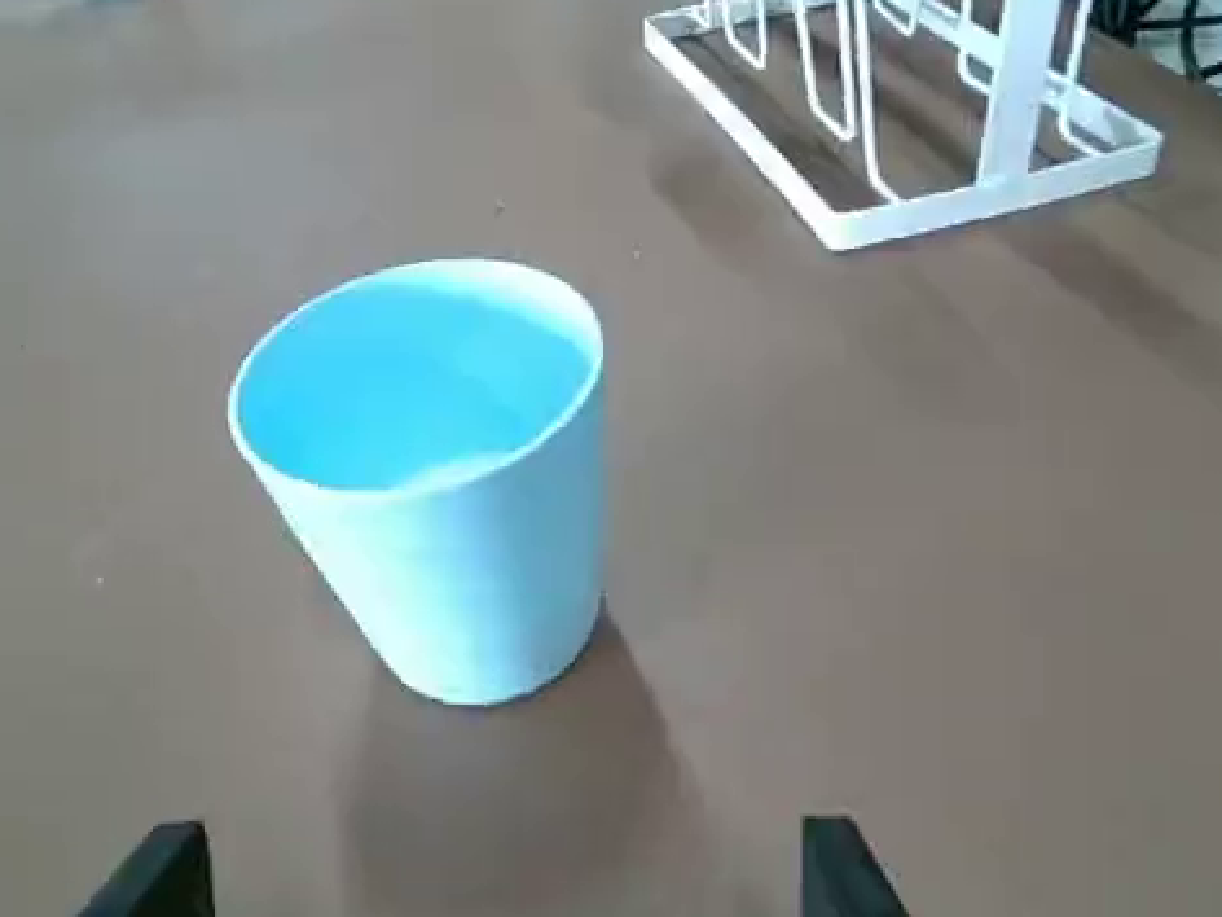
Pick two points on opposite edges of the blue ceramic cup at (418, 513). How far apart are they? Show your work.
Real size ≈ 10.0 cm
Endpoints: (414, 265), (422, 695)
Size in the image = √((422 − 414)² + (695 − 265)²) = 430 px
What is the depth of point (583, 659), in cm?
24.6
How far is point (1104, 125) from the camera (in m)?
0.386
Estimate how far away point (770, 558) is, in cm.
26.1
